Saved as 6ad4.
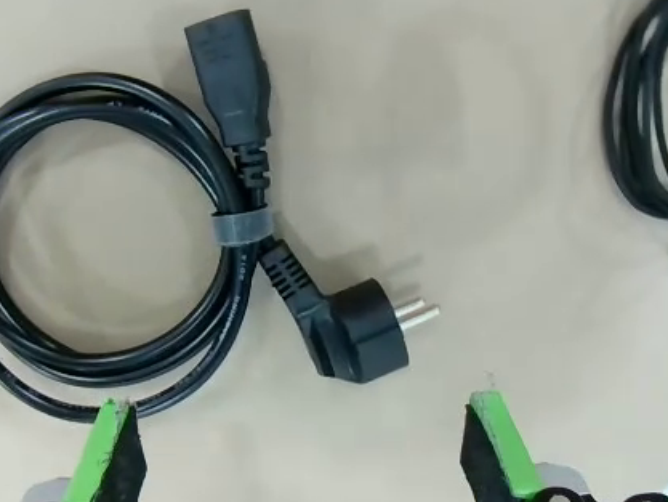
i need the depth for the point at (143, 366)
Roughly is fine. Depth: 8 inches.
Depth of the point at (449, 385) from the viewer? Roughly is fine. That's 10 inches.
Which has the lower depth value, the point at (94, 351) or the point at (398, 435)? The point at (94, 351) is in front.
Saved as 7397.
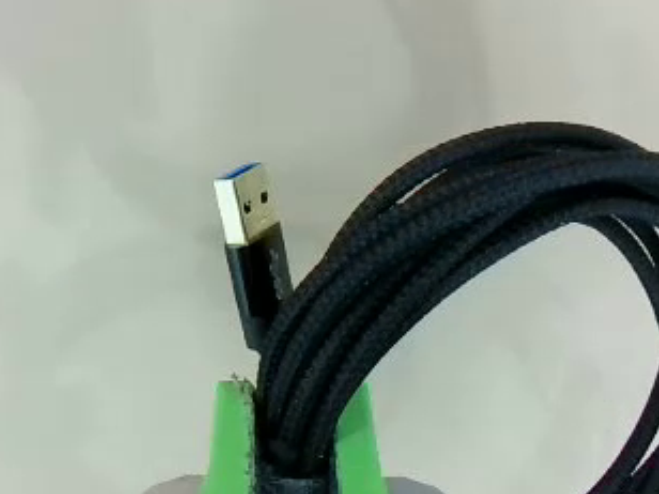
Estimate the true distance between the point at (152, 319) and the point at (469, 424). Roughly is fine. My estimate is 5 inches.
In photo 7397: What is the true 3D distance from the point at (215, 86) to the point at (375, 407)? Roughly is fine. I'd say 5 inches.
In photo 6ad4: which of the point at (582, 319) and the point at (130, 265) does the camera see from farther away I'd go with the point at (582, 319).
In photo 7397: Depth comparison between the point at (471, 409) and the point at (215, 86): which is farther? The point at (471, 409) is further away.
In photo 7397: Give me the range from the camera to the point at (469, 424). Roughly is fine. The depth is 11 inches.
